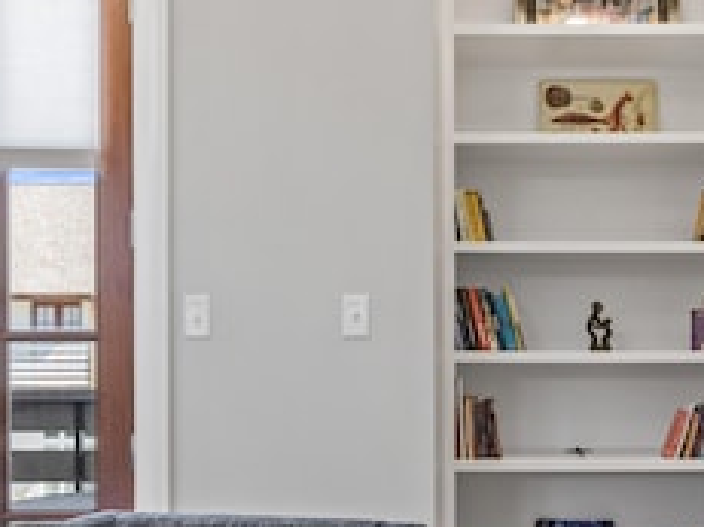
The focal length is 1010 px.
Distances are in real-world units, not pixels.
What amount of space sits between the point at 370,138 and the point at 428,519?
103 cm

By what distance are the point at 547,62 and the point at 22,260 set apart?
6.55 feet

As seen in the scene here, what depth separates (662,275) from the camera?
3673 mm

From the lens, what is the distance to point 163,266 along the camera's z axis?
9.06 feet

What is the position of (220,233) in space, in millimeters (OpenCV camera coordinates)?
(-337, -76, 2762)

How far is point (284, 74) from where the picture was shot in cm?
278

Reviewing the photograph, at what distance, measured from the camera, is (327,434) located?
2682 mm

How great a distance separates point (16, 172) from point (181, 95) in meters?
0.52

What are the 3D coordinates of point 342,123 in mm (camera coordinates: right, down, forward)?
(-13, -370, 2745)

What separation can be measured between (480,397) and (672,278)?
85cm

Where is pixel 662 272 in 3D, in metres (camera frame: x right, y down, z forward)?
(1.17, 0.03, 3.67)

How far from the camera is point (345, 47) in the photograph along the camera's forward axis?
2.76 m

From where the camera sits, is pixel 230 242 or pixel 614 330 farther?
pixel 614 330

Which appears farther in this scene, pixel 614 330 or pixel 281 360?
pixel 614 330

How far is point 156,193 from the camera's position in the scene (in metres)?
2.78

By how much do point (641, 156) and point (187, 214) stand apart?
69.4 inches

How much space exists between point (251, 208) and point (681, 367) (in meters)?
1.79

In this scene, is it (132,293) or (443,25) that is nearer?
(132,293)

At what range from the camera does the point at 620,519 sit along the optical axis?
361cm

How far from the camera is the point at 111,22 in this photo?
2.91 m

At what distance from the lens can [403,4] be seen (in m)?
2.75
